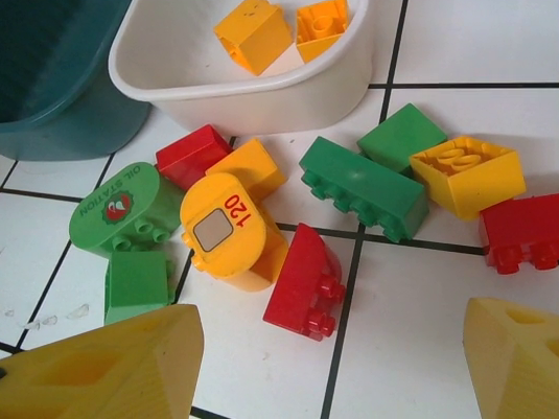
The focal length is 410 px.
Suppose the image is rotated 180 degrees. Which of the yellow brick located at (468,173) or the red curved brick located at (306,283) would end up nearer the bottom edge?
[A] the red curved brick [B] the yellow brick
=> [B] the yellow brick
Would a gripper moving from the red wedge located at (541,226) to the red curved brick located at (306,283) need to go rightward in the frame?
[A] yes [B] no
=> [B] no
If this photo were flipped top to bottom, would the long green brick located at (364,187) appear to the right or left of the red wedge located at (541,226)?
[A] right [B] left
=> [B] left
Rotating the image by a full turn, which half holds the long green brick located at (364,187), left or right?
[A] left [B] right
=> [B] right
